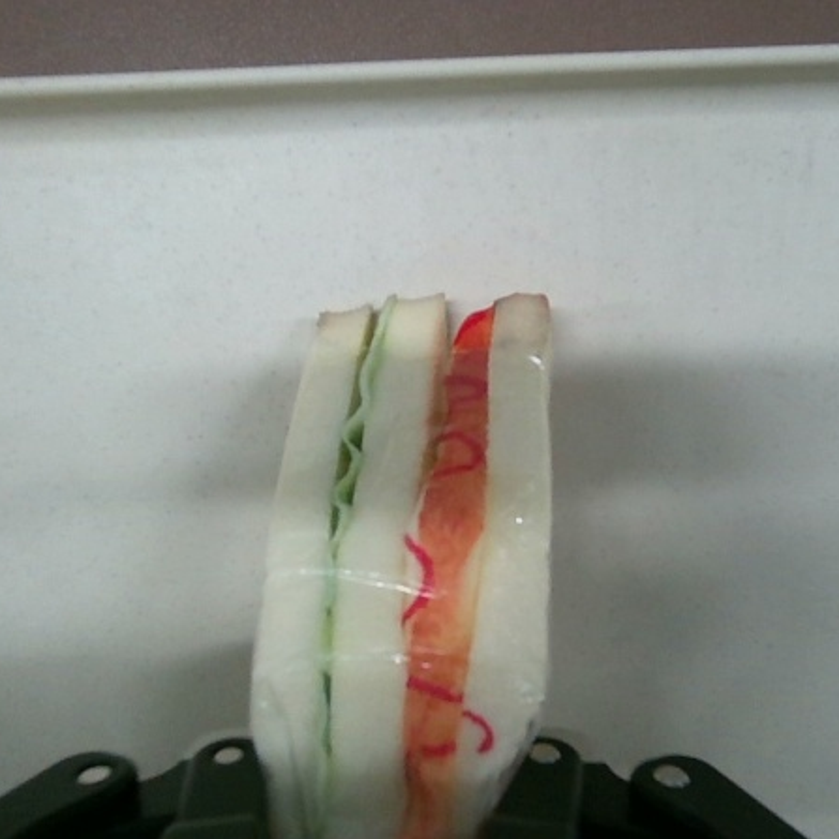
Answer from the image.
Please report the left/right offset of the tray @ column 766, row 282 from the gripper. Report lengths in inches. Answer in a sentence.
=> The horizontal offset in the image from the tool tip to the tray @ column 766, row 282 is 3.2 in right.
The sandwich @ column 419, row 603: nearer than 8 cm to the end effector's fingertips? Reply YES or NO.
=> YES.
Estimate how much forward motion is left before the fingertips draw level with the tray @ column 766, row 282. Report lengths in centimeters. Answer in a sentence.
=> The remaining forward travel before the fingers are even with the tray @ column 766, row 282 is 1.8 cm.
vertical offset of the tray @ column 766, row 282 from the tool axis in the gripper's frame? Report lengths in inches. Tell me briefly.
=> Shift 3.6 in up.
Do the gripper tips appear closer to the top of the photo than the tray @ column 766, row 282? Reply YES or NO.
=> NO.
